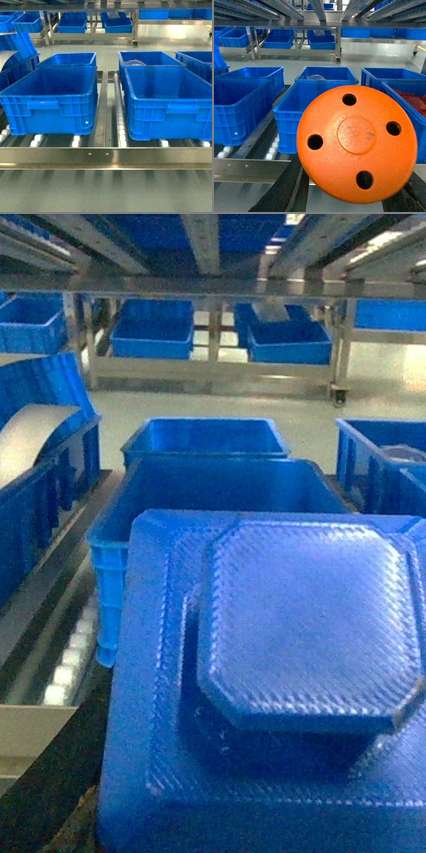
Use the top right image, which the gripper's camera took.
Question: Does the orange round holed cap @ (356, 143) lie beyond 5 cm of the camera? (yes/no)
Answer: yes

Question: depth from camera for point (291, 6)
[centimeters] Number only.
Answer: 75.9

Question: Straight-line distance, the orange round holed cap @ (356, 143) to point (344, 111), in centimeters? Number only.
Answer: 1.3

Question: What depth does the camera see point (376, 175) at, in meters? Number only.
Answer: 0.064

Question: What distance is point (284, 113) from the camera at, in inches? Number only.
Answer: 21.7

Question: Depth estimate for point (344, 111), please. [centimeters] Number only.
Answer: 6.8

